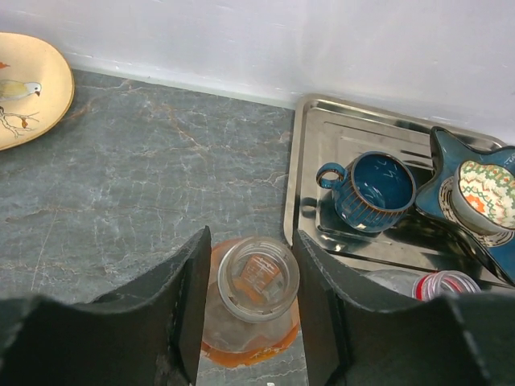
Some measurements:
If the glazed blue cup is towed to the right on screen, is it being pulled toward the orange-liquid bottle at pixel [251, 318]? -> No.
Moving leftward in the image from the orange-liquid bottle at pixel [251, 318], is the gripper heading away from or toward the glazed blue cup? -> Away from.
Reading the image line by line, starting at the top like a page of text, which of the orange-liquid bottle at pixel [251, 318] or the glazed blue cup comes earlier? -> The glazed blue cup.
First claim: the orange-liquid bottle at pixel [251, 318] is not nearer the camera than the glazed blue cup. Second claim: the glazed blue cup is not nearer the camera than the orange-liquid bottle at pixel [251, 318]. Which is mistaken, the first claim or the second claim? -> The first claim.
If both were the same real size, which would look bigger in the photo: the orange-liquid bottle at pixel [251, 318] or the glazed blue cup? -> The orange-liquid bottle.
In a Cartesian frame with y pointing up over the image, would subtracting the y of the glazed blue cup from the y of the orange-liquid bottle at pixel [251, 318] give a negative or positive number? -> Negative.
